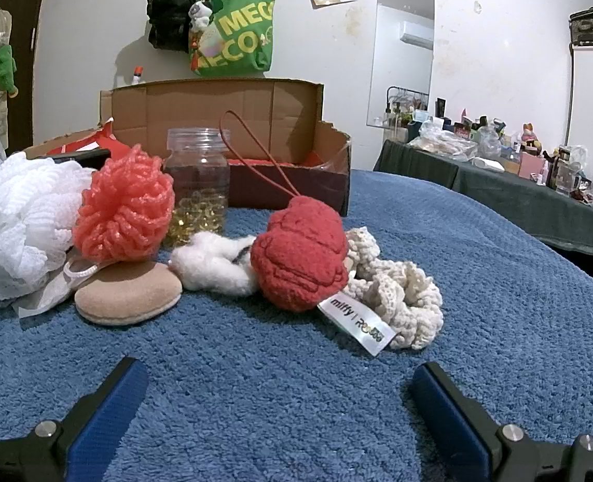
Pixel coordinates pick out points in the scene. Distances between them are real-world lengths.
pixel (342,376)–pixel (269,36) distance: 135.1 cm
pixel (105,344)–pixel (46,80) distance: 185.5 cm
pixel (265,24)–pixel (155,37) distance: 46.0 cm
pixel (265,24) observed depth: 106.8 cm
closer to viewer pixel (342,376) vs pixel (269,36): Pixel (342,376)
